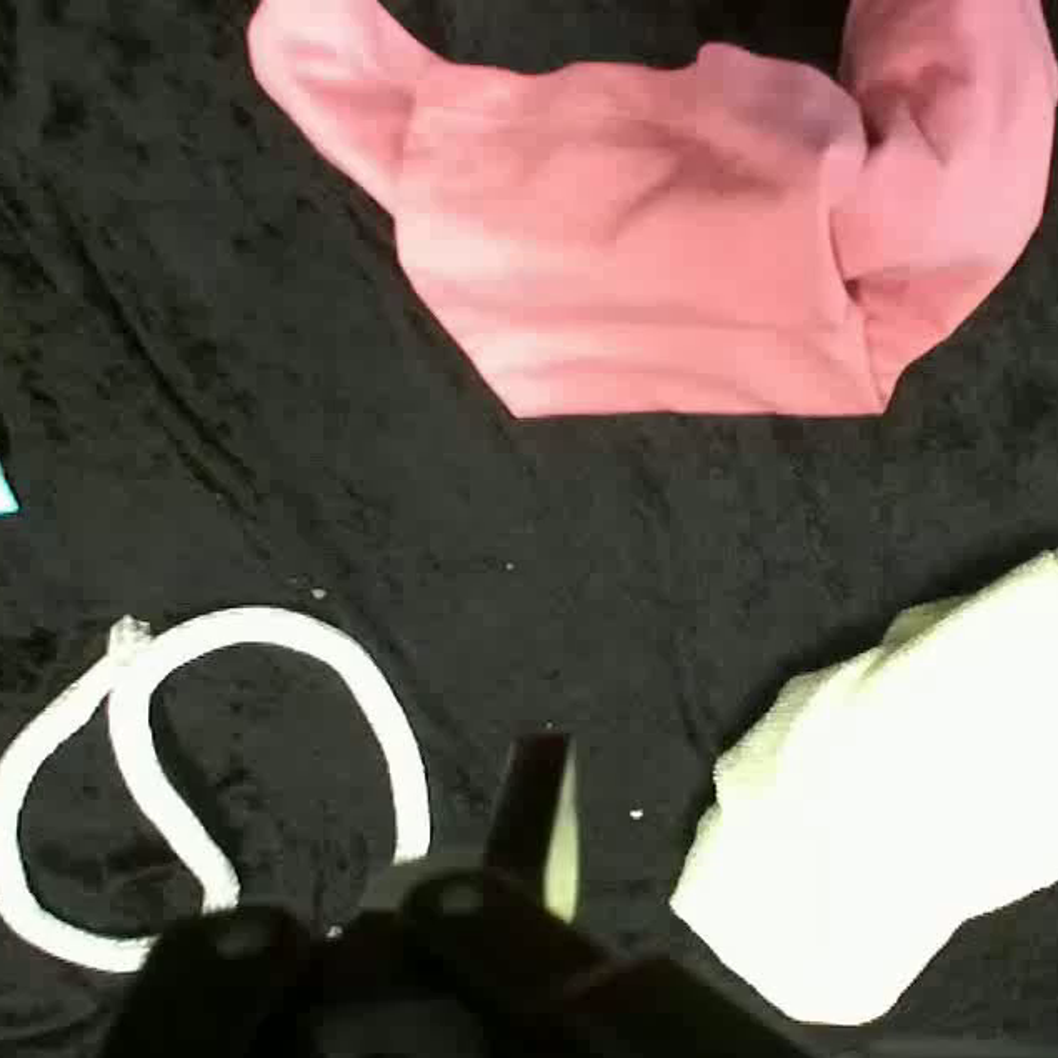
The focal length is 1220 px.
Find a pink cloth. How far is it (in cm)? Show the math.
Position in the image: (710, 235)
Opposite edges: (385, 208), (1042, 208)
Size in pixels = 1042 - 385 = 657 px
True size ~ 19.4 cm
Depth = focal length * true size / size in pixels = 1220 * 19.4 / 657 = 36.0 cm
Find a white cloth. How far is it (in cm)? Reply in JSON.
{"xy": [932, 780], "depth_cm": 49.2}
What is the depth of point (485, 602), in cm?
48.1
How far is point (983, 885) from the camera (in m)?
0.55
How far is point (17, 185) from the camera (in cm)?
39.2
